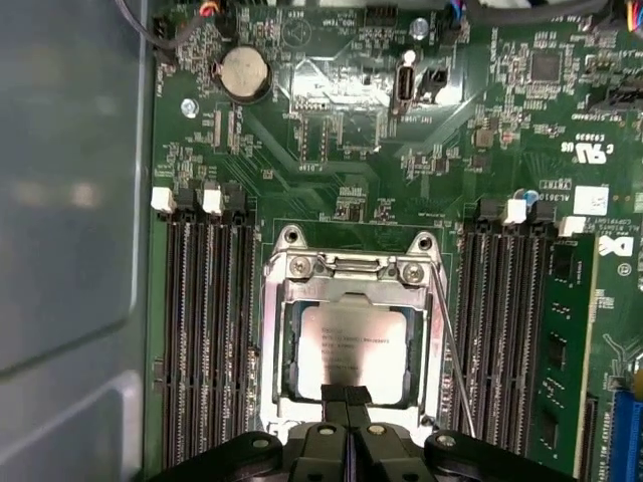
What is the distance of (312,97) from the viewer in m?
0.17

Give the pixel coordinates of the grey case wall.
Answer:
[70, 201]

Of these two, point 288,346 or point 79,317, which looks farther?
point 288,346

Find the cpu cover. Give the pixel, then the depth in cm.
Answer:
[272, 342], 17.0 cm

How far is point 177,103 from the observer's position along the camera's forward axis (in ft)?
0.56

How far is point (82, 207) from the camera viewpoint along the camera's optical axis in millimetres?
133

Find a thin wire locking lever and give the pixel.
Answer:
(454, 351)

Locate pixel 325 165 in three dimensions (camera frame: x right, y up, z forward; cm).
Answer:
(0.2, 3.4, 16.7)

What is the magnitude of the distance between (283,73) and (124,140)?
7.0 cm

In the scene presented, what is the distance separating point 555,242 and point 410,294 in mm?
59

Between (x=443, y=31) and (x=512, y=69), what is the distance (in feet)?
0.11

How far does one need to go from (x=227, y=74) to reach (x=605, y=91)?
0.504 feet

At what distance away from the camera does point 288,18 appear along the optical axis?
0.17 m

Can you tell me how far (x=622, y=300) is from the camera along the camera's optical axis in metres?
0.16

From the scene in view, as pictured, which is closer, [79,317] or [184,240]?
[79,317]

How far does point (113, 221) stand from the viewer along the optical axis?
151mm

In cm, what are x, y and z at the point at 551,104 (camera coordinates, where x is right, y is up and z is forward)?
(9.4, 5.8, 16.1)

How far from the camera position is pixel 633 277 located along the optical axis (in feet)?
0.53

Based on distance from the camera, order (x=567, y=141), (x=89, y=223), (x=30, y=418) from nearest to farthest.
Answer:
1. (x=30, y=418)
2. (x=89, y=223)
3. (x=567, y=141)

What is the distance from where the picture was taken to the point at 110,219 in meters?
0.15
